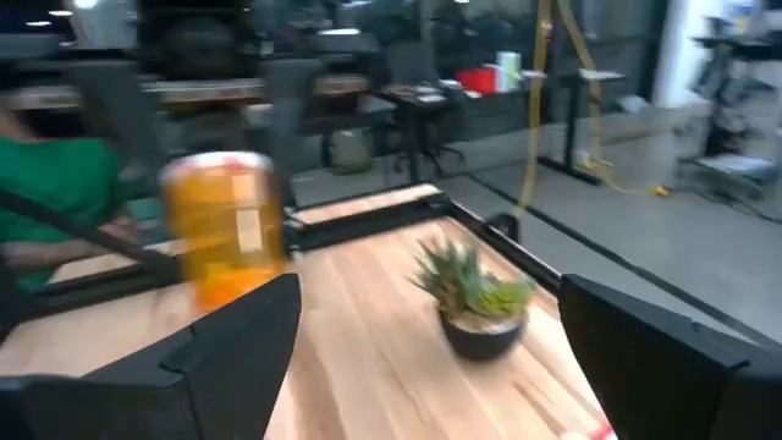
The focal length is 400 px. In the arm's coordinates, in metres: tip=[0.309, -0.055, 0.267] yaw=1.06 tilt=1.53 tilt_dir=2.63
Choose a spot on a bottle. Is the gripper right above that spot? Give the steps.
Bottle: pixel (221, 193)
Where the gripper would land: below the picture
Error right in the picture ≈ -0.087 m
Error up in the picture ≈ 0.068 m
Picture right, in the arm's axes = (cos(yaw), sin(yaw)) = (cos(1.06), sin(1.06)) = (0.489, 0.872)
Picture up, in the arm's axes = (-sin(yaw), cos(yaw)) = (-0.872, 0.489)
Move = error right × picture right + error up × picture up = -0.087 × (0.489, 0.872) + 0.068 × (-0.872, 0.489) = (-0.102, -0.043) m
Target = tip + move = (0.309, -0.055) + (-0.102, -0.043) = (0.207, -0.098) m
Length of the move = √((-0.102)² + (-0.043)²) = 0.111 m
Lined up (within 0.02 m)? 0.111 ≥ 0.02, so no
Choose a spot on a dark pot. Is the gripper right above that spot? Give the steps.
Dark pot: pixel (477, 346)
Where the gripper would land: below the picture
Error right in the picture ≈ 0.046 m
Error up in the picture ≈ 0.241 m
Picture right, in the arm's axes = (cos(yaw), sin(yaw)) = (cos(1.06), sin(1.06)) = (0.489, 0.872)
Picture up, in the arm's axes = (-sin(yaw), cos(yaw)) = (-0.872, 0.489)
Move = error right × picture right + error up × picture up = 0.046 × (0.489, 0.872) + 0.241 × (-0.872, 0.489) = (-0.188, 0.158) m
Target = tip + move = (0.309, -0.055) + (-0.188, 0.158) = (0.121, 0.103) m
Length of the move = √((-0.188)² + 0.158²) = 0.246 m
Lined up (within 0.02 m)? 0.246 ≥ 0.02, so no
